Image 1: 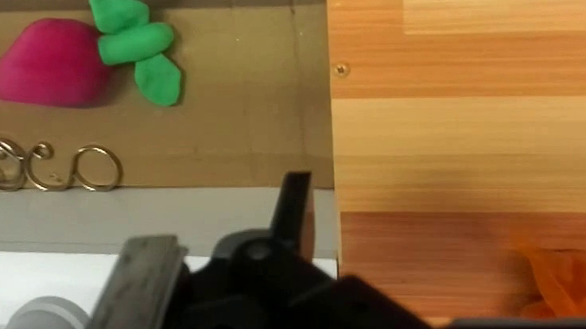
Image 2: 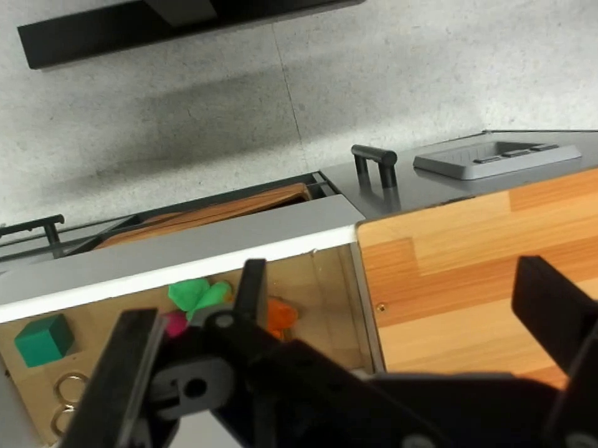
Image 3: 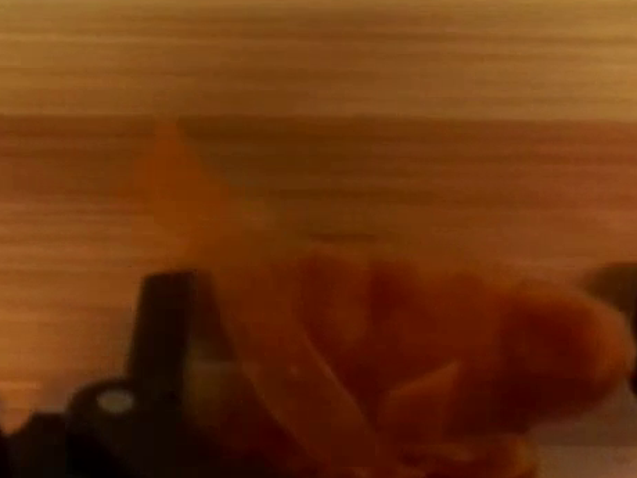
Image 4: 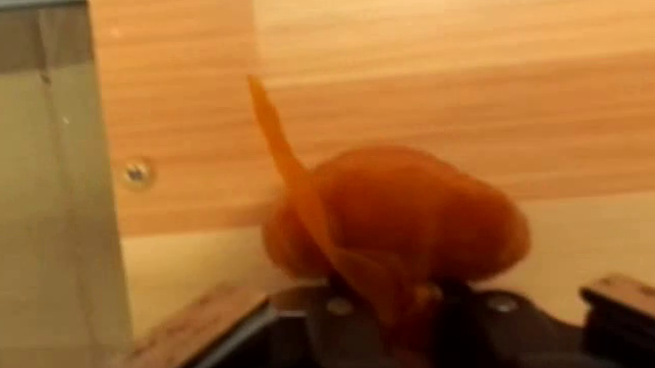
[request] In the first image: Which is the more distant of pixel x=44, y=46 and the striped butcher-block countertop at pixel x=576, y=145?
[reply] Pixel x=44, y=46.
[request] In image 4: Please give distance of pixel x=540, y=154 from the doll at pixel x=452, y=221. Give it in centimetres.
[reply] Approx. 4.7 cm.
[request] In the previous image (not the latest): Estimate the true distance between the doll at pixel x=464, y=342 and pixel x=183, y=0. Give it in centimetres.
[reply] Approx. 6.8 cm.
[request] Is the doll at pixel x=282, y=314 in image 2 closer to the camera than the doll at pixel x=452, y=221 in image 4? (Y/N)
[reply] N.
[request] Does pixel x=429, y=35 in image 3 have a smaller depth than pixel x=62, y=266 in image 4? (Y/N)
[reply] Y.
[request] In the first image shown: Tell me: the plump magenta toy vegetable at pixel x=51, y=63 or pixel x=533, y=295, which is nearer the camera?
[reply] Pixel x=533, y=295.
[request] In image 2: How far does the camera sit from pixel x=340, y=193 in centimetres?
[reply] Approx. 50.8 cm.
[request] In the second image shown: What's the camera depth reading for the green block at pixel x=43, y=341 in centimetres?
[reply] Approx. 38.9 cm.
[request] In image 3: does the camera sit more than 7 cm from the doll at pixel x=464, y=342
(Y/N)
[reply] Y.
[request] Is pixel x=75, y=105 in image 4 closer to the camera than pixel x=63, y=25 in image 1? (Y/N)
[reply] Y.
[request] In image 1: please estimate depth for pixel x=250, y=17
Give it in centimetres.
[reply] Approx. 37.0 cm.
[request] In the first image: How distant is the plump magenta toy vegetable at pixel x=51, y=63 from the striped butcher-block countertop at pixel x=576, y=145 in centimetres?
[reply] Approx. 32.3 cm.
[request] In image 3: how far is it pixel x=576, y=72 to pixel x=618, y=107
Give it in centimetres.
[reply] Approx. 0.9 cm.
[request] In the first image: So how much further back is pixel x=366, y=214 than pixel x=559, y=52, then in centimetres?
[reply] Approx. 4.5 cm.
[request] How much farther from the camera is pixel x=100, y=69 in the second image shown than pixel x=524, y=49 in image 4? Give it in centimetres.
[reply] 65.7 cm.
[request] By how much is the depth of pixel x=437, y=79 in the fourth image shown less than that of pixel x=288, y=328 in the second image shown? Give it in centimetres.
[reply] 24.2 cm.
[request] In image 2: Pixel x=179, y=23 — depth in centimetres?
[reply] Approx. 79.5 cm.
